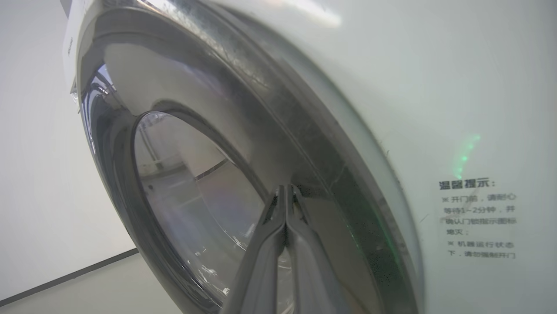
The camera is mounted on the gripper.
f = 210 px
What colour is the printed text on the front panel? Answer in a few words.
Dark grey or black
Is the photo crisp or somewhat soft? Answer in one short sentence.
The photo is somewhat soft and hazy.
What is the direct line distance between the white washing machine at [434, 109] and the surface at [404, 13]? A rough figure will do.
The segment joining the white washing machine at [434, 109] and the surface at [404, 13] has a length of 4 cm.
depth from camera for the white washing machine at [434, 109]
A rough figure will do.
From where the picture was taken, the white washing machine at [434, 109] is about 8 cm away.
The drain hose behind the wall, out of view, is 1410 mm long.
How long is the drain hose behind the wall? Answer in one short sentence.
The drain hose is 1410 mm long.
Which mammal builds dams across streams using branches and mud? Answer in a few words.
The beaver
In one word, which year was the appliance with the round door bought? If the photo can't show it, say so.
Unknown
